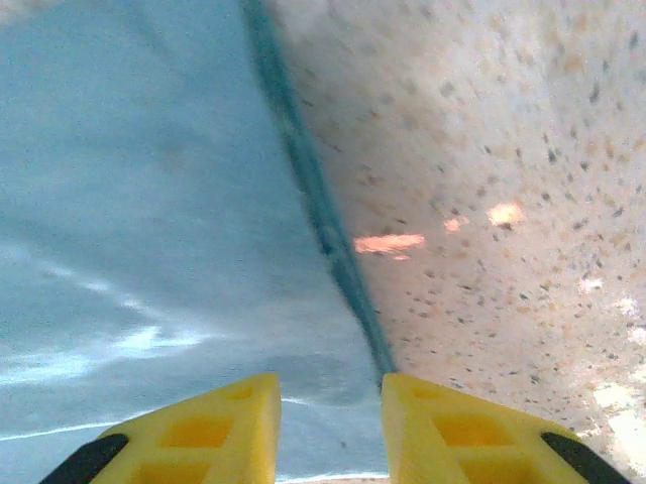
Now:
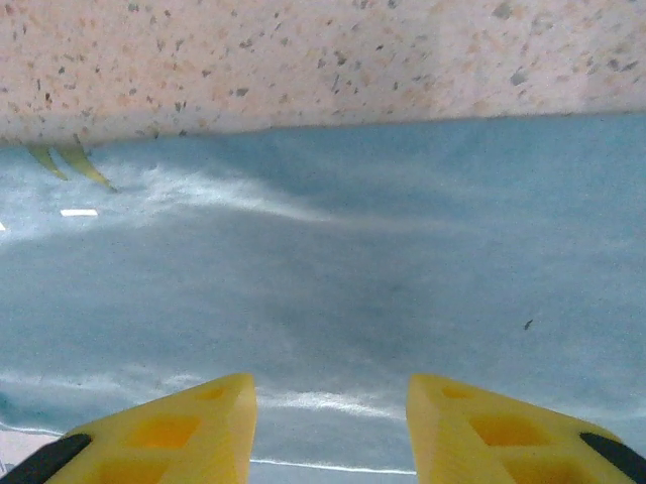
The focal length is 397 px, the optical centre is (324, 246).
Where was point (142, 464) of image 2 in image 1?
on the gripper
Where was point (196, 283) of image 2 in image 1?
out of view
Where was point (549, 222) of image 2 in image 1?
out of view
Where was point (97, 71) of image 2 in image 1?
out of view
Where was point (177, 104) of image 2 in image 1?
out of view
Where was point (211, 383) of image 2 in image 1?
on the gripper
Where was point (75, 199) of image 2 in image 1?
out of view
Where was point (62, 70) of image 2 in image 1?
out of view
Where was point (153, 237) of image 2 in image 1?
out of view
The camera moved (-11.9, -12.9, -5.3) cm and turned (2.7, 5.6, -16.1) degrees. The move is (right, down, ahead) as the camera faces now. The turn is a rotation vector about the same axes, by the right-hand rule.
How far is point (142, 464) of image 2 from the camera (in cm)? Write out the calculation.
Match in image 1: it moves with the camera, so can't triangulate
Estimated depth ≈ 5.7 cm
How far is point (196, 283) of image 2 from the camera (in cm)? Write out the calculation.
Match in image 1: out of view, so can't triangulate
Estimated depth ≈ 14.6 cm
